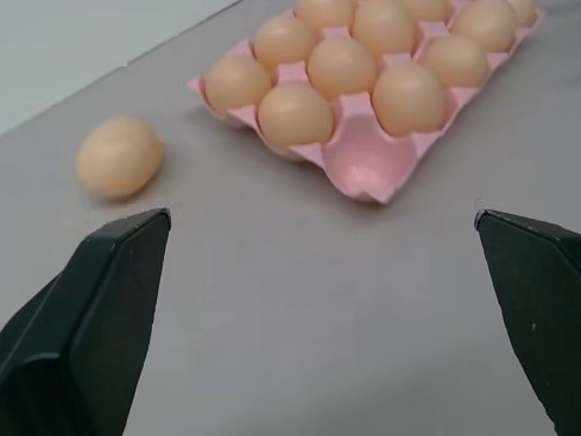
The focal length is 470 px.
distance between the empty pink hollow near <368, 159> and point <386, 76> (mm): 46
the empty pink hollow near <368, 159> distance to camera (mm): 259
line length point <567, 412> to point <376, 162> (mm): 192
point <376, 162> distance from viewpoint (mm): 258
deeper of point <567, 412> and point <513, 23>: point <513, 23>
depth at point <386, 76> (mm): 254
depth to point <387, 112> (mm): 250
